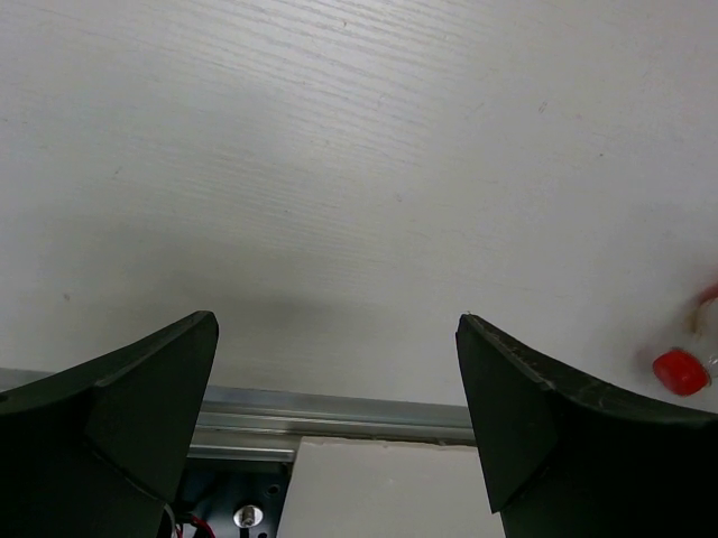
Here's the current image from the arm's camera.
Guess how far point [80, 185] is from the lens.
(1) 21.4 cm (2) 13.6 cm (3) 33.7 cm (4) 53.0 cm

1

What's the range from the camera to point [383, 197]?
(1) 16.7 cm (2) 24.8 cm

2

Find the distance between point [417, 516] and the camera.
(1) 127.5 cm (2) 32.2 cm (3) 253.8 cm (4) 64.1 cm

2

